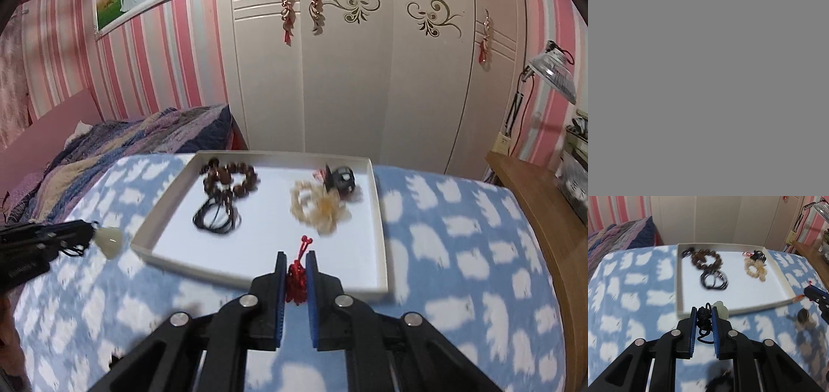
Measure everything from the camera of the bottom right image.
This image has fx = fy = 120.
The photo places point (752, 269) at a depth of 36.7 centimetres.
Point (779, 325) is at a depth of 26.7 centimetres.
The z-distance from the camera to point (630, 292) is 26.3 centimetres.
